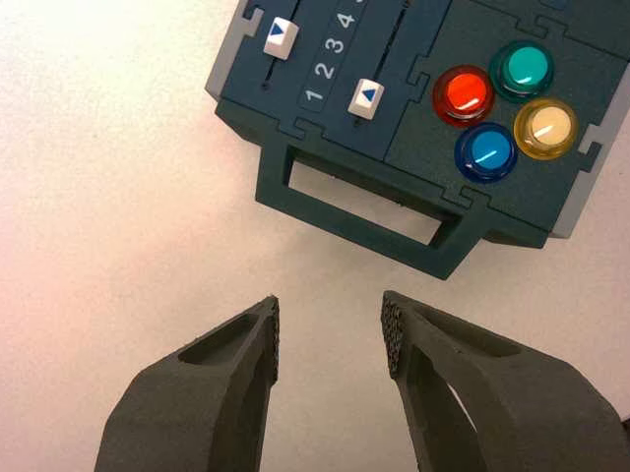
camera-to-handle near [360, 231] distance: 24 cm
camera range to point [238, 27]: 24 cm
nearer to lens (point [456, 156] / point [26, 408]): point [456, 156]
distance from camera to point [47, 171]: 34 cm
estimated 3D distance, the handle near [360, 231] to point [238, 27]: 14 cm
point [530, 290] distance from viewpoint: 33 cm
